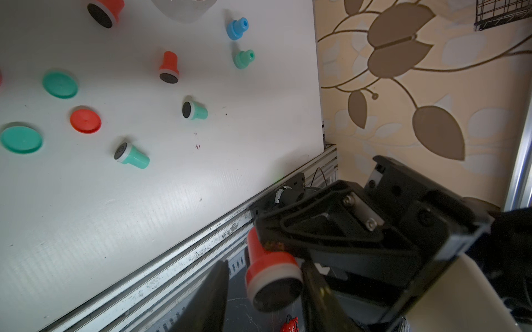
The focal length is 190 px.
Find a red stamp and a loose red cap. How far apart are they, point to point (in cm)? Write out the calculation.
Red stamp: pixel (267, 265), depth ≈ 8.6 cm
Loose red cap: pixel (86, 119), depth ≈ 21.8 cm
Gap across the image ≈ 23.3 cm
Depth gap = 21.8 - 8.6 = 13.2 cm
Total distance = √(gap across the image² + depth gap²) = √(23.3² + 13.2²) = 26.8 cm
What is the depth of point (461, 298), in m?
0.101
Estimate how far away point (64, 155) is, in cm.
21.0
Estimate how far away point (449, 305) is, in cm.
10.5
